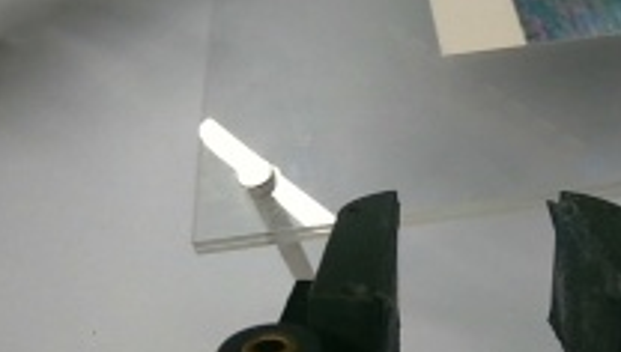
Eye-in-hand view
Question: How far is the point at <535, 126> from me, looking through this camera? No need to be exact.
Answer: roughly 21 centimetres

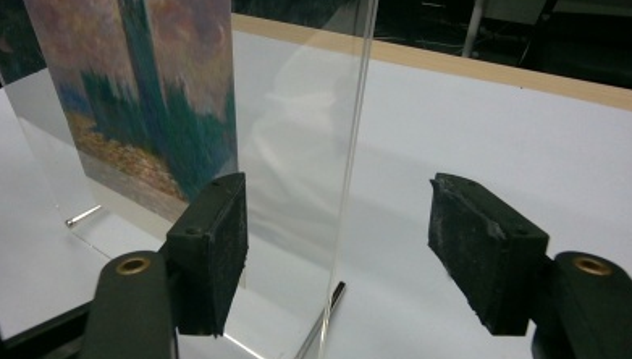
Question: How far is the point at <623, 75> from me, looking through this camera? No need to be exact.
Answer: roughly 81 centimetres

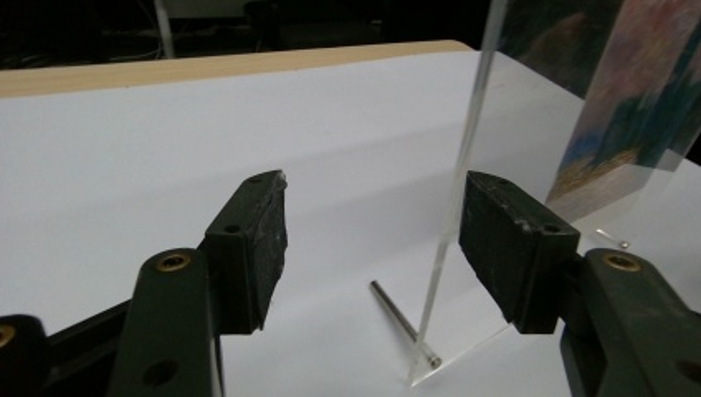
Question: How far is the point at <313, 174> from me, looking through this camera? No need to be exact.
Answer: roughly 33 centimetres

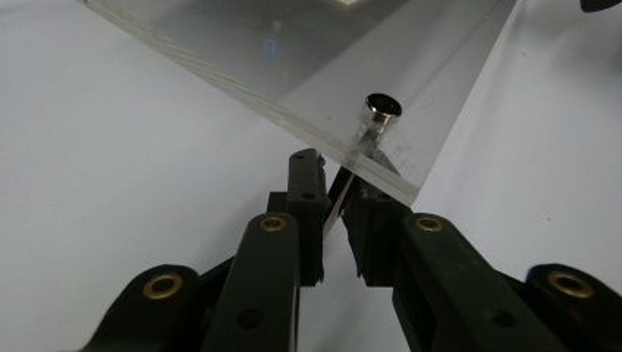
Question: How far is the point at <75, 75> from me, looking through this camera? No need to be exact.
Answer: roughly 15 centimetres

